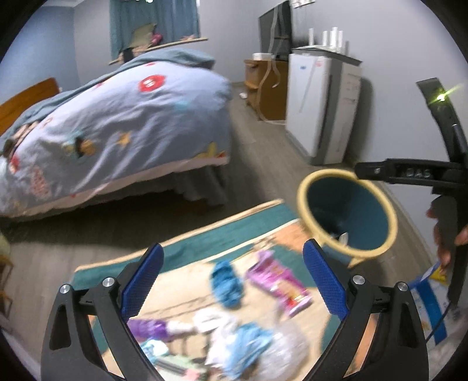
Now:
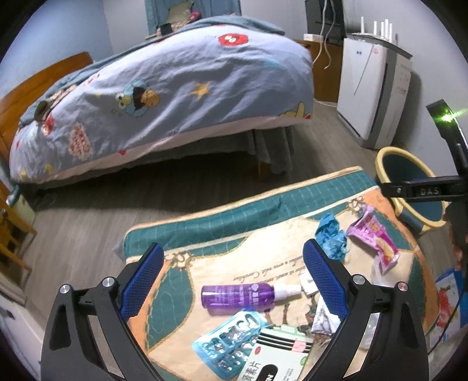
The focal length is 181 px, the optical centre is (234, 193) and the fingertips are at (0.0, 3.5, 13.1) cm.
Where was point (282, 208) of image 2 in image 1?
[186, 253]
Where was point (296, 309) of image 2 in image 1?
[194, 343]
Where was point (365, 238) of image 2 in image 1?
[265, 282]
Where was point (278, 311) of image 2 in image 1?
[178, 343]
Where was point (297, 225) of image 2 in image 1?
[196, 269]
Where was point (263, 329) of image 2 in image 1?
[159, 357]
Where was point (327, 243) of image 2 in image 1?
[216, 289]
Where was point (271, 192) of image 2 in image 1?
[177, 238]
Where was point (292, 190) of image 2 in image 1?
[196, 234]
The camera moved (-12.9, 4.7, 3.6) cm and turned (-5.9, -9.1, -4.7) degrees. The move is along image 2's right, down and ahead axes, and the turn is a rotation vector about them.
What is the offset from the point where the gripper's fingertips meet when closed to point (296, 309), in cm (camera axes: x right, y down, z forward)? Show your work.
In image 1: (194, 343)
Lens distortion: too large to triangulate
Estimated depth ≈ 19.4 cm
Right of the camera ≈ 8.3 cm
Down from the camera ≈ 15.5 cm
From the fingertips = (right, down, depth) - fingertips = (8.3, 15.5, 19.4) - (0.0, 3.5, 13.1) = (8.3, 12.0, 6.3) cm
Is that point where the fingertips would close? no
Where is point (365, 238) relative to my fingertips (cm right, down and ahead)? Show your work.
In image 1: (265, 282)
Lens distortion: too large to triangulate
Estimated depth ≈ 22.0 cm
Right of the camera ≈ 20.5 cm
Down from the camera ≈ 7.0 cm
From the fingertips = (right, down, depth) - fingertips = (20.5, 7.0, 22.0) - (0.0, 3.5, 13.1) = (20.5, 3.5, 8.9) cm
Is that point where the fingertips would close? no
